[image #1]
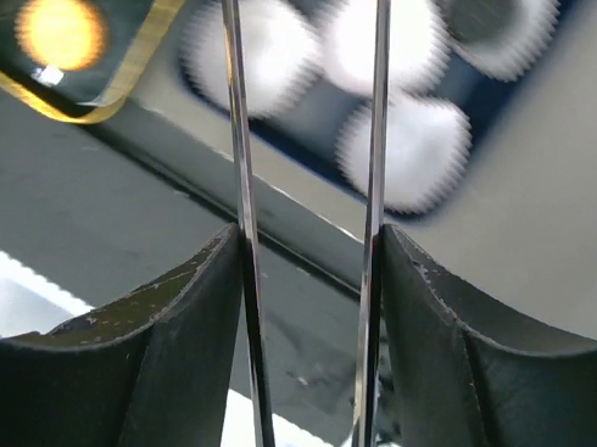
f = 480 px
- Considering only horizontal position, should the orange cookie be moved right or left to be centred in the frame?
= right
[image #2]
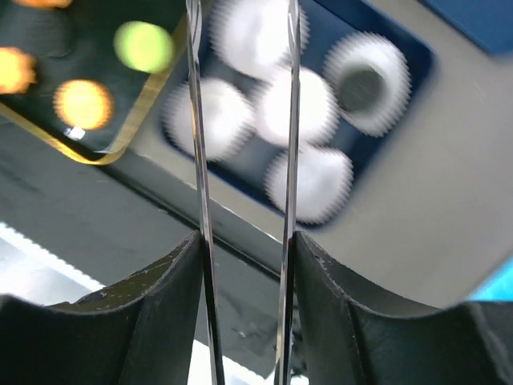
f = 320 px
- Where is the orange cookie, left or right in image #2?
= left
